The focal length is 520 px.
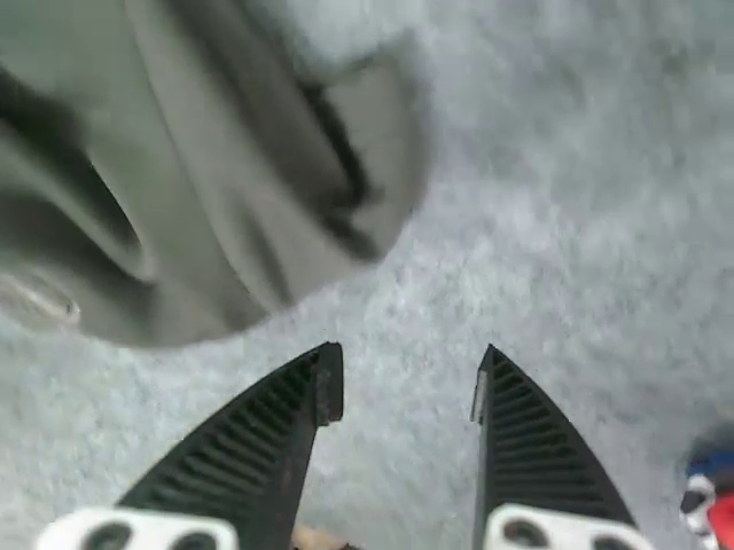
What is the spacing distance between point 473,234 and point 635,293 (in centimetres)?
6.1

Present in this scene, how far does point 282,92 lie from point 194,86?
0.024 meters

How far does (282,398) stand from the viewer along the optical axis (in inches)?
4.41

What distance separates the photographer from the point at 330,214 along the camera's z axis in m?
0.168

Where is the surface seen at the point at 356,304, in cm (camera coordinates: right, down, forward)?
(-0.2, 1.2, 18.5)

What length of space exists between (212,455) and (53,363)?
157mm

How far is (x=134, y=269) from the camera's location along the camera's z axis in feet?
0.605

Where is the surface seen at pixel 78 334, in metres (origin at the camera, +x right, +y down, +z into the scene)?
(-0.110, 0.024, 0.202)

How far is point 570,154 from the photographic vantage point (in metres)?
0.148

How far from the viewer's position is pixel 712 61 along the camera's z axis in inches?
5.25

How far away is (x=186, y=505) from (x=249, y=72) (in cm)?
11.3

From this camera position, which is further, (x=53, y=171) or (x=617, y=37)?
(x=53, y=171)

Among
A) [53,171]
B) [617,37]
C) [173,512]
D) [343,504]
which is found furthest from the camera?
[343,504]

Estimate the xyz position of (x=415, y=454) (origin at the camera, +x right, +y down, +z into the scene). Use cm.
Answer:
(2.3, 8.0, 22.9)

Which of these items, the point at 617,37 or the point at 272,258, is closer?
the point at 617,37

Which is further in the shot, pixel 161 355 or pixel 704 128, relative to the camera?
pixel 161 355

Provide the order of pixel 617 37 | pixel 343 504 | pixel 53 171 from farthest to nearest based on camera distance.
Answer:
pixel 343 504 → pixel 53 171 → pixel 617 37

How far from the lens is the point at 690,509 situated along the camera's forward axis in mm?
212

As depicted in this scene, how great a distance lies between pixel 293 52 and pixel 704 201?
0.129 metres

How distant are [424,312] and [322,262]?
41mm

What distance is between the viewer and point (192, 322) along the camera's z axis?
0.194 m

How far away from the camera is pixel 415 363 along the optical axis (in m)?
0.199

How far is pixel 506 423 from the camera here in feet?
0.327
